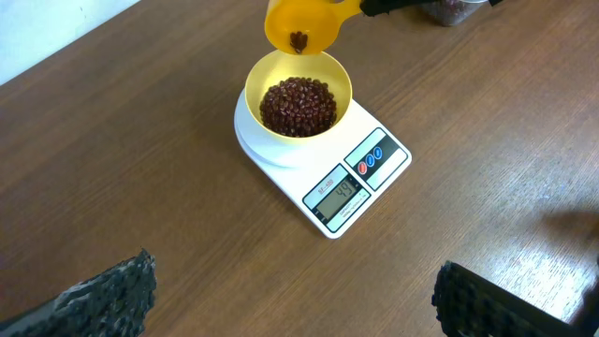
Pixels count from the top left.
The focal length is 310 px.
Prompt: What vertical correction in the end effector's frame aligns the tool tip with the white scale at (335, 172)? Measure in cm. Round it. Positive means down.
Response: 10

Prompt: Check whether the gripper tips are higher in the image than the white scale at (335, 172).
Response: no

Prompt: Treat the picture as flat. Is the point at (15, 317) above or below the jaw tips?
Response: below

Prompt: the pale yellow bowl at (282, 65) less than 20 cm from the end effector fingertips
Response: no

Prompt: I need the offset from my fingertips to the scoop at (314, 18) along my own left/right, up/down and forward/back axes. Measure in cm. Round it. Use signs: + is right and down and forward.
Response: (1, -7, 22)

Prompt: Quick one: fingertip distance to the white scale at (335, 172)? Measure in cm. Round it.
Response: 28

